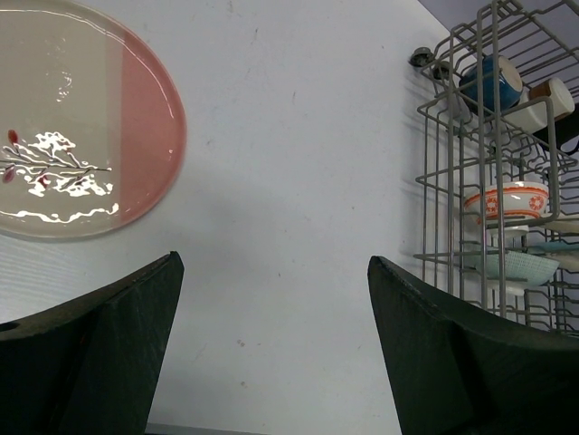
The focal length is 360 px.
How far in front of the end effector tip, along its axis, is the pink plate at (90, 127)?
Something like 17.7 centimetres.

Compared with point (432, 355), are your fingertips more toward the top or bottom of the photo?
The fingertips are nearer the top of the photo than point (432, 355).

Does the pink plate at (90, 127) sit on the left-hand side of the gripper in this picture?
yes

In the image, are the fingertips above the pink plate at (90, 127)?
No.

